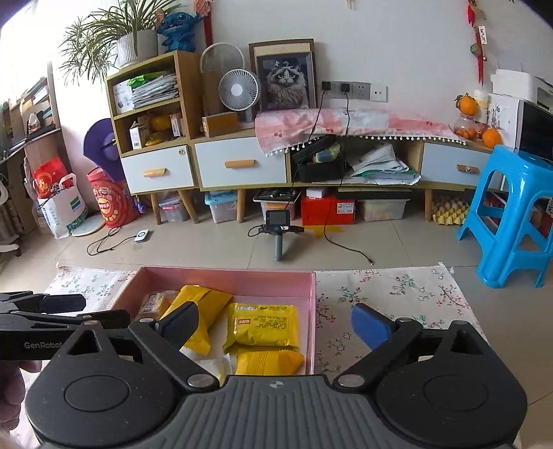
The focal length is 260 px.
Prompt: Which one is closer to the lens, the box near (317, 211) or the yellow snack packet near (262, 325), in this image?
Response: yellow snack packet

Prompt: Estimate the physical length of the box near (317, 211) from the picture. Use m. Number only.
Response: 0.224

